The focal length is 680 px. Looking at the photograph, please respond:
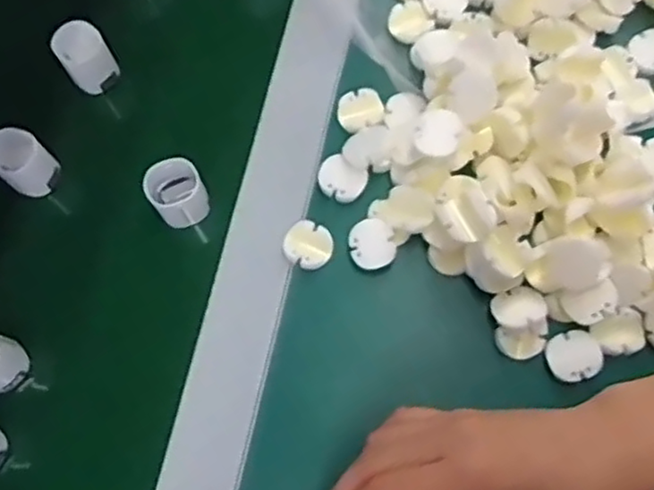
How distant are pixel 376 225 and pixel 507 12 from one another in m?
0.16

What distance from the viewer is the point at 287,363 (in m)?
0.38

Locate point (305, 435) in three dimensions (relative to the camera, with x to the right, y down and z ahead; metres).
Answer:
(-0.012, 0.104, 0.371)

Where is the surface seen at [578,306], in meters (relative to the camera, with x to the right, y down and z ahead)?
(0.132, 0.032, 0.360)

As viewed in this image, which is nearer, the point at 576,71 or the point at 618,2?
the point at 576,71

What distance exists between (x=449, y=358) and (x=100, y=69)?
27.8 centimetres

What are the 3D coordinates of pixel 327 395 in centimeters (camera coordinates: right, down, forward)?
(0.0, 8.5, 38.0)

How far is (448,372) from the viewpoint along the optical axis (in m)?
0.38

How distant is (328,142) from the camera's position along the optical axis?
1.323 ft

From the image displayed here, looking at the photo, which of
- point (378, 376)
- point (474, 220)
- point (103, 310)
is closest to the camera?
point (474, 220)

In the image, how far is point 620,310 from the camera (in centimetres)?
36.5

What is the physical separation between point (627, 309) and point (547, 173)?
0.274 feet

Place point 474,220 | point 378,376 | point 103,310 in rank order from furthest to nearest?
point 103,310
point 378,376
point 474,220

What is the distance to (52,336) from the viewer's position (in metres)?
0.41

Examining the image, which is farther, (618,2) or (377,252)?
(618,2)

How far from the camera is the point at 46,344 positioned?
16.04 inches

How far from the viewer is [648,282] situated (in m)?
0.36

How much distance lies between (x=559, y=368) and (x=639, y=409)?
49 millimetres

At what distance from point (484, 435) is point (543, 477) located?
2.8 cm

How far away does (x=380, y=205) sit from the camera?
38.3cm

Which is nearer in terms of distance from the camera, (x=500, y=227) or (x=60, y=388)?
(x=500, y=227)

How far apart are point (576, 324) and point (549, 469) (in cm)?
9.9

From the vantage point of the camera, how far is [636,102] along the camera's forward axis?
404mm
